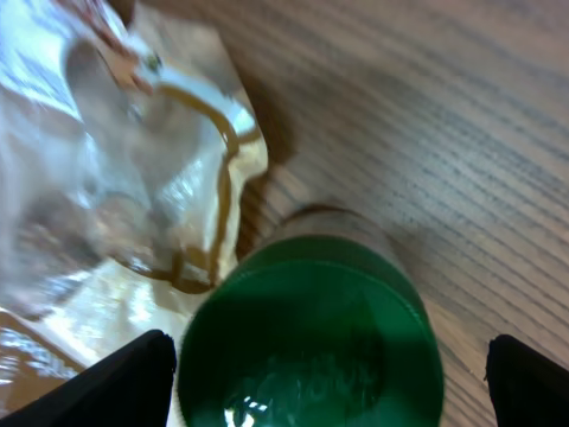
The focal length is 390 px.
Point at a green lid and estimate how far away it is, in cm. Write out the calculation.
Position in the image: (309, 348)
Endpoints: (186, 332), (432, 332)
Span in the image = 432 - 186 = 246 px
Real span ≈ 5.5 cm
Depth = focal length × real span / span in the image = 390 × 5.5 / 246 = 8.7 cm
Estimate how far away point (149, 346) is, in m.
0.081
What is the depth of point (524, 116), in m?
0.161
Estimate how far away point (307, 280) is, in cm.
8.7
